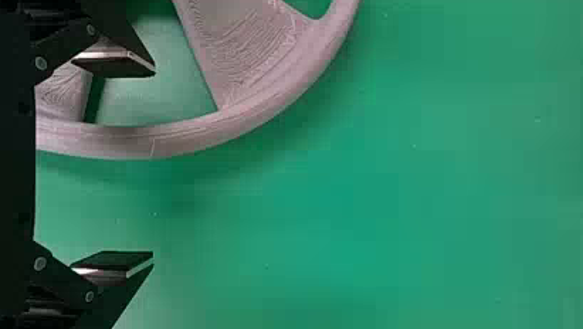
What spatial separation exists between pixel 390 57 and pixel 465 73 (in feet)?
0.250

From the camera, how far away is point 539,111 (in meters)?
0.303

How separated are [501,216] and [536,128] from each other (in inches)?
3.88

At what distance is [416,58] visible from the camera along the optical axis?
10.85 inches

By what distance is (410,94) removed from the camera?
272mm

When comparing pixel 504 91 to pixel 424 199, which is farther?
pixel 504 91

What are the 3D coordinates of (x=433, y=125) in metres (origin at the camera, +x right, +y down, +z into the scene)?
(0.127, -0.035, 0.273)

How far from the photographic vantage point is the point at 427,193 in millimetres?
271

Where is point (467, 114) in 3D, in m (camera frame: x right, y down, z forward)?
(0.162, -0.047, 0.281)

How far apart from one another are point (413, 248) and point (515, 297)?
0.116 meters

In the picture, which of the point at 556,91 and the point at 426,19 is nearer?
the point at 426,19

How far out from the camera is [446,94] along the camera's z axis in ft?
0.911

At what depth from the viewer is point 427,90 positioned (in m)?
0.274

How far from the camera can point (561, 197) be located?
0.996 ft

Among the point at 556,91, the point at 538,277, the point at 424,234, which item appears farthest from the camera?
the point at 556,91

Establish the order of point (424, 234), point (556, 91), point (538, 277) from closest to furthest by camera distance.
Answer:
point (424, 234)
point (538, 277)
point (556, 91)

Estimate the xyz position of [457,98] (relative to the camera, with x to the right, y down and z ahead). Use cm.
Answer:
(15.3, -6.1, 28.0)

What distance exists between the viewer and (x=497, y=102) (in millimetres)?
290

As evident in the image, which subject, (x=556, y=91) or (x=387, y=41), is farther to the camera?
(x=556, y=91)

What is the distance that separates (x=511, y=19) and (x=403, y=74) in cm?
13.8

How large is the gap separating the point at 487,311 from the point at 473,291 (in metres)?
0.022

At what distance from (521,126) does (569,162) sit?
0.071 metres

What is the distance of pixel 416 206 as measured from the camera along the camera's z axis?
269 mm
